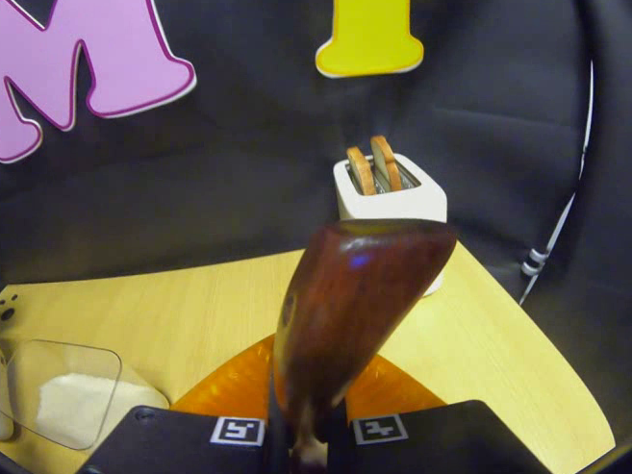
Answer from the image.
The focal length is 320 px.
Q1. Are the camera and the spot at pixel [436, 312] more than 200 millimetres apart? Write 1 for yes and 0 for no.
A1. 1

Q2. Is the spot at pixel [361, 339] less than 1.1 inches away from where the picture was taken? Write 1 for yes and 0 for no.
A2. 0

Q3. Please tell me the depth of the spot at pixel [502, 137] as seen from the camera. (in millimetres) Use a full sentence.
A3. Relative to the camera, the spot at pixel [502, 137] sits at a depth of 405 millimetres.

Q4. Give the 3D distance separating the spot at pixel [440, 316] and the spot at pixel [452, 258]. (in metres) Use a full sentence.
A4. The straight-line distance between the spot at pixel [440, 316] and the spot at pixel [452, 258] is 0.133 metres.

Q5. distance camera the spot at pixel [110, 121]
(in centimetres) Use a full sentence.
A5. Seen from the camera, the spot at pixel [110, 121] lies at a depth of 31.5 centimetres.

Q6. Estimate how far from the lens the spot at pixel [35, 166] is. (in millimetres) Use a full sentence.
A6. The depth of the spot at pixel [35, 166] is 316 millimetres.

